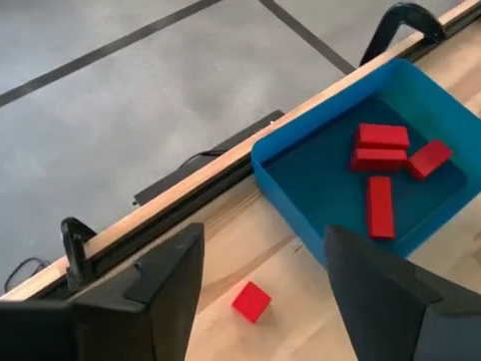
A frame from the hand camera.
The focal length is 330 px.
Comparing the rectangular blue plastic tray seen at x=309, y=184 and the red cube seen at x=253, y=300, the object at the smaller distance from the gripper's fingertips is the red cube.
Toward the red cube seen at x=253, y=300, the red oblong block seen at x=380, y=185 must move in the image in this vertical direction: down.
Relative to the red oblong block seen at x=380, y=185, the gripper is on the left.
